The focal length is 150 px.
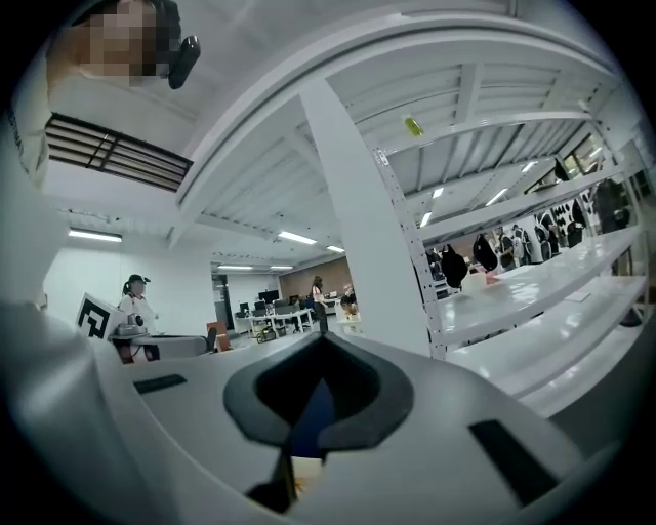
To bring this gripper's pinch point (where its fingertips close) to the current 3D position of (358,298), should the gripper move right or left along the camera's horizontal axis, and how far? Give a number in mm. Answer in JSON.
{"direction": "right", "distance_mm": 125}

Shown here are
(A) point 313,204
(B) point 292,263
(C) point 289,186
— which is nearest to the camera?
(C) point 289,186

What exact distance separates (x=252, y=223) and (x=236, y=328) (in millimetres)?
3758

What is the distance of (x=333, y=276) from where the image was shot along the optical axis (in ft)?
15.631

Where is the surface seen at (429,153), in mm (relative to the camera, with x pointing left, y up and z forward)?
(-575, 571, 662)

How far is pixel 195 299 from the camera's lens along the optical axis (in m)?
2.806

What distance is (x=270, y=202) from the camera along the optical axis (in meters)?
2.536

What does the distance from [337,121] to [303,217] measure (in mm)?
2744

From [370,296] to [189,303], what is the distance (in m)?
3.891

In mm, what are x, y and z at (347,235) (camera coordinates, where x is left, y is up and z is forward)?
(-85, 82, 580)

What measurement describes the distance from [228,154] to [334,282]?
13.711 ft

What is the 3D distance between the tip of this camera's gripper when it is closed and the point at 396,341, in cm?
49.1

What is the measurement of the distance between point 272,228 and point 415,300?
348.4 cm

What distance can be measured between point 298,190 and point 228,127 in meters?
1.402

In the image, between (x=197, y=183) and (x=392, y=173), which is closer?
(x=392, y=173)

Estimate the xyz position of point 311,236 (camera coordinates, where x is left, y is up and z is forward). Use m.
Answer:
(0.411, 0.584, 4.353)

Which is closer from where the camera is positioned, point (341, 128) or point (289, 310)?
point (341, 128)

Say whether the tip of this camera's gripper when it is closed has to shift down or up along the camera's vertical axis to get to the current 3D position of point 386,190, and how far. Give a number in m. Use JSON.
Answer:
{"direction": "up", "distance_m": 0.298}

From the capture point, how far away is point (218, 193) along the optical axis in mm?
1942

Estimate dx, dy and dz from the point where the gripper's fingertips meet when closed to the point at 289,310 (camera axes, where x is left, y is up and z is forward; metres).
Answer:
(1.066, -1.538, 4.305)

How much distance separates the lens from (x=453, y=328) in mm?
479

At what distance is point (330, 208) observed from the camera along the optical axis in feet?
10.312

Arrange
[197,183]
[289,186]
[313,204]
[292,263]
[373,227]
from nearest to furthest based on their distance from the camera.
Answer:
[373,227], [197,183], [289,186], [313,204], [292,263]

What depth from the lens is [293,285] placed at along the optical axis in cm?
523.9

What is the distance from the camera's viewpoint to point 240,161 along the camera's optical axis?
4.329 feet

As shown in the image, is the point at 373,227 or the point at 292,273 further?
the point at 292,273

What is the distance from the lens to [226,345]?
110.05 inches
